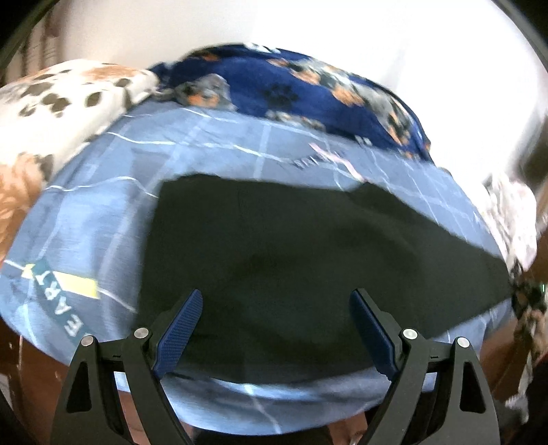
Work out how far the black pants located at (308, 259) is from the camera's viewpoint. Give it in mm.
178 mm

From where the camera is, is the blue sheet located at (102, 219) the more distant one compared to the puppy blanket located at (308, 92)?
No

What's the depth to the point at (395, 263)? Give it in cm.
21 cm

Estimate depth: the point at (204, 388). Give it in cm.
11 cm

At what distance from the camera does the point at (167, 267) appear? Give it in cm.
14 cm

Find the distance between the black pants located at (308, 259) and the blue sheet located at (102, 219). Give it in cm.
19 cm

